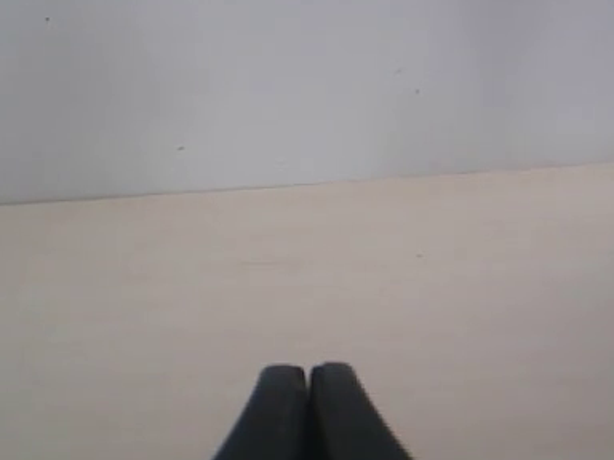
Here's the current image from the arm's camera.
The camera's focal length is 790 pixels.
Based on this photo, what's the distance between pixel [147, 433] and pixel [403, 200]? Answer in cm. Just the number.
32.1
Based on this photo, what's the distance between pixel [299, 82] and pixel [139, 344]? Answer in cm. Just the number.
27.0
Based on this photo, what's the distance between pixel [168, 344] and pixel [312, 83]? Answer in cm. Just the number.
26.8
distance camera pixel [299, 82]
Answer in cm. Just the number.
66.4
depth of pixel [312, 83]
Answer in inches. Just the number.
26.2
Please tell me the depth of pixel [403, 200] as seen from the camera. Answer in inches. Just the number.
26.5
